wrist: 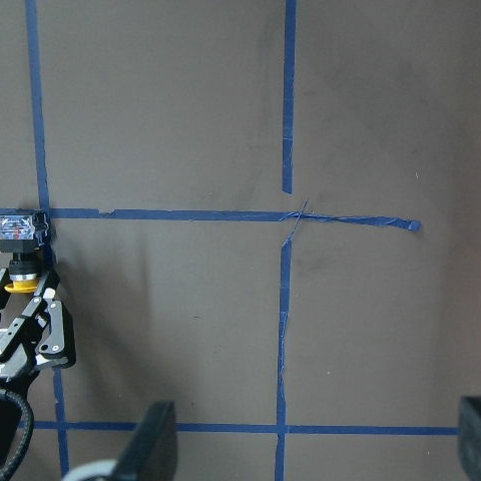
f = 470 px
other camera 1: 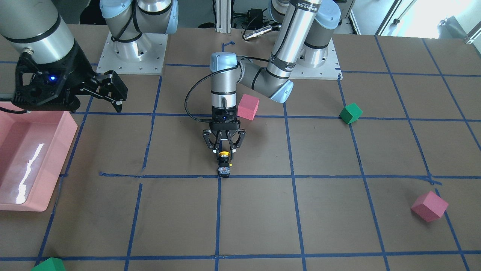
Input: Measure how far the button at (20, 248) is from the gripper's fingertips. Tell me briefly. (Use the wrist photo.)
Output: About 39 centimeters.
